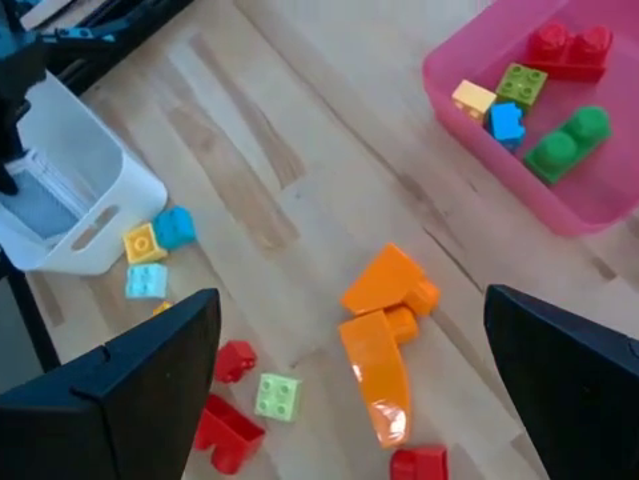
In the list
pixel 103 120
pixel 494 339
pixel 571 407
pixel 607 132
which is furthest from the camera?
pixel 103 120

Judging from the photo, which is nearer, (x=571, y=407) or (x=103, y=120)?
(x=571, y=407)

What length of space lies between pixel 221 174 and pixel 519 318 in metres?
0.39

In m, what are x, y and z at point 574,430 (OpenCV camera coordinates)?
(0.048, 0.035, 0.080)

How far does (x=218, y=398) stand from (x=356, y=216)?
7.91 inches

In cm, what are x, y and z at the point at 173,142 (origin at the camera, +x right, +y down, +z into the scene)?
(-15.9, -10.7, 47.4)

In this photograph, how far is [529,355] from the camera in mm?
93

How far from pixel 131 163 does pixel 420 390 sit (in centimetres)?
31.5

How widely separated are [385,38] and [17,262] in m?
0.41

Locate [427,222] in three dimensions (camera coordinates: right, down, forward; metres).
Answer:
(0.094, -0.016, 0.377)

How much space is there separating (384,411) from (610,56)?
1.168ft

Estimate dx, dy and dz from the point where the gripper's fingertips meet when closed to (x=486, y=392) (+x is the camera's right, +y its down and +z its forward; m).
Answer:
(0.117, 0.099, 0.222)

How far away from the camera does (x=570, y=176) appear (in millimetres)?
355

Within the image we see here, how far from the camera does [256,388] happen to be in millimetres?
378

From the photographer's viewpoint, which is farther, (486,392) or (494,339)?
(486,392)

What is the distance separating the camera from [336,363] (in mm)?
366

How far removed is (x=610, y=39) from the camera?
340mm

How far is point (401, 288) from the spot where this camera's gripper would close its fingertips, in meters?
0.23

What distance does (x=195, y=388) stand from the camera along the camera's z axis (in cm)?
9.0

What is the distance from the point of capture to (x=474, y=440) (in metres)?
0.33

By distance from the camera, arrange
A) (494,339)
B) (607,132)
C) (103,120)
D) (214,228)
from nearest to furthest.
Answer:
(494,339), (607,132), (214,228), (103,120)

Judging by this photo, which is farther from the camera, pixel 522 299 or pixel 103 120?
pixel 103 120

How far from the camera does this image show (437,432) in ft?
1.09

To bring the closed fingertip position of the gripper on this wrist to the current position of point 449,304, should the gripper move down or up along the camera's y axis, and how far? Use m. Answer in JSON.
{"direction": "down", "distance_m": 0.034}

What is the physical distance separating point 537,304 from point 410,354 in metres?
0.27

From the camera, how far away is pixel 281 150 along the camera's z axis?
0.43 metres

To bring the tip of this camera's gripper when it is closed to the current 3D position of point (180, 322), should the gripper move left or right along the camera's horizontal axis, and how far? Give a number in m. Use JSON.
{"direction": "left", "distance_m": 0.038}
